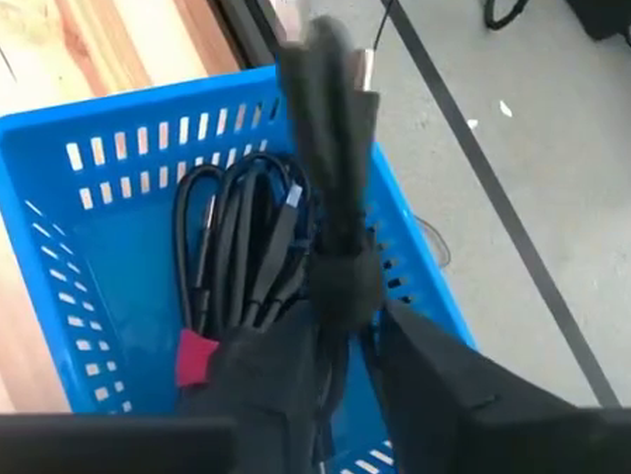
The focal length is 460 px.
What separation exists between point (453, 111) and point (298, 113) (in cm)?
144.9

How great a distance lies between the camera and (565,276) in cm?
137.3

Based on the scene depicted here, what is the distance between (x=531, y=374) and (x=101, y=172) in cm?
132.6

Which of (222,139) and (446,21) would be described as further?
(446,21)

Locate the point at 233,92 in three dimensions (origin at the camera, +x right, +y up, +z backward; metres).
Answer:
(-0.026, 0.046, -0.145)

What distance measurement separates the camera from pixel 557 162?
1504mm

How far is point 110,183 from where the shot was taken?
15.6cm

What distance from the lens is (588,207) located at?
4.891ft

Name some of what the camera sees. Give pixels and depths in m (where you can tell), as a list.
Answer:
- basket (70, 168): 0.138 m
- dark cable (330, 152)

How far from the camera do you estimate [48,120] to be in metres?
0.119

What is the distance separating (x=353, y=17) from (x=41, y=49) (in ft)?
4.474

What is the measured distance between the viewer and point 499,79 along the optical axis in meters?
1.529

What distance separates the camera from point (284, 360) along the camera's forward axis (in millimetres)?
72

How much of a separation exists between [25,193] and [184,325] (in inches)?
2.47

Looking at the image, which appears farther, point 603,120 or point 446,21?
point 603,120

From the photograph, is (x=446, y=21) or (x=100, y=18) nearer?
(x=100, y=18)

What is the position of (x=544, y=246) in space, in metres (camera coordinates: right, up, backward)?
(0.688, -0.030, -1.378)

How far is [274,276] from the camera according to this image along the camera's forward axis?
0.144 meters
